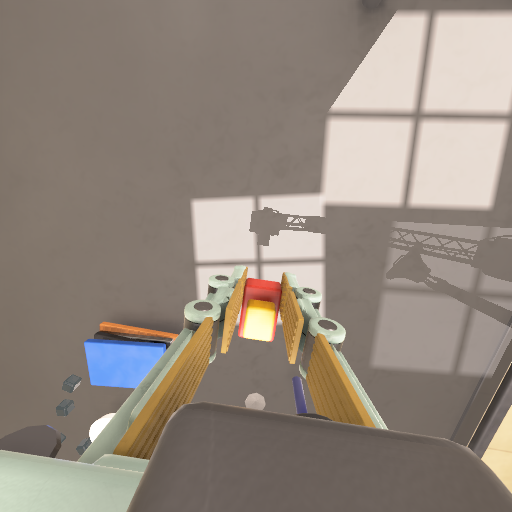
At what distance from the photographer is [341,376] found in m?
0.091

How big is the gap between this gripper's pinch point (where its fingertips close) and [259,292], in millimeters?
4

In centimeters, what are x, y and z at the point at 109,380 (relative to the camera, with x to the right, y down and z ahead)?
(-31.8, 27.0, 47.8)

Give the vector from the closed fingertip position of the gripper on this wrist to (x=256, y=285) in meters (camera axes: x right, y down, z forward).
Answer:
(-0.006, -0.007, 0.004)

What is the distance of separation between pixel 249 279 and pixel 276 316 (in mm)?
44

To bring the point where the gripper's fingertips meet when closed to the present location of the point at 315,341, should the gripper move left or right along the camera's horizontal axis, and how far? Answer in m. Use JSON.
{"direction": "right", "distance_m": 0.026}

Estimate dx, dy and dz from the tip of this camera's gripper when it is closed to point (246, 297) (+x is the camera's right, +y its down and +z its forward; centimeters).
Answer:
(-1.5, 0.4, 0.4)

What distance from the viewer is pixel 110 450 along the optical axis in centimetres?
6.2

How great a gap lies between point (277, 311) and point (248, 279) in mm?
42

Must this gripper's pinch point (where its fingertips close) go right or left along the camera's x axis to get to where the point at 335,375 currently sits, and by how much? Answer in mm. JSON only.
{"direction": "right", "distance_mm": 28}

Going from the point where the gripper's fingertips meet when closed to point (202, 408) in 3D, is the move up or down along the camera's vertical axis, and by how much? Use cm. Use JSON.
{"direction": "up", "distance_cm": 2.0}

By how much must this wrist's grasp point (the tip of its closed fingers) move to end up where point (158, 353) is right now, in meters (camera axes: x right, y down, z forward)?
(-0.208, 0.167, 0.253)

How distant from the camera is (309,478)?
1.7 cm

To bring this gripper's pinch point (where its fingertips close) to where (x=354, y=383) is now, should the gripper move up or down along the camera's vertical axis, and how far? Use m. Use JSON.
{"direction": "down", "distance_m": 0.017}

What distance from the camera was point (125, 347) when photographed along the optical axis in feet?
1.495

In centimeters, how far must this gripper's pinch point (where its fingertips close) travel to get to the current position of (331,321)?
7.9

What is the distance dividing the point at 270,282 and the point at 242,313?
0.041 metres

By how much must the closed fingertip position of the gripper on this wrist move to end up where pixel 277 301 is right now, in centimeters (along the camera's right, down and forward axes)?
(1.4, 0.8, 0.4)

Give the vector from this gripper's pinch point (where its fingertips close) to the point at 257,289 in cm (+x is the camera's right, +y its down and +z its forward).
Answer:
(-0.5, -0.3, 0.2)

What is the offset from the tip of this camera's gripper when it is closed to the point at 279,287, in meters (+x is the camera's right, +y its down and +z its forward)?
(0.016, -0.004, 0.007)
